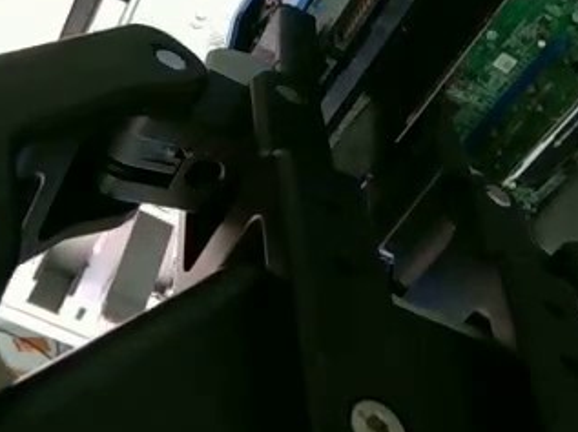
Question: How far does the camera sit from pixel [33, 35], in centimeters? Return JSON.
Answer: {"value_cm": 51.1}

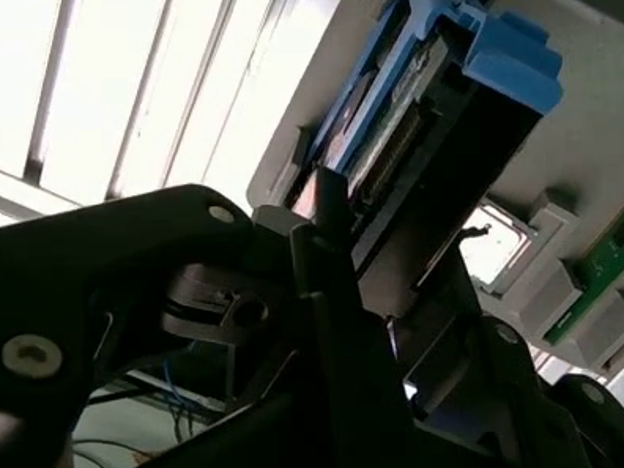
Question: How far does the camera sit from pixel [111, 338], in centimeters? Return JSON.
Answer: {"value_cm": 9.5}

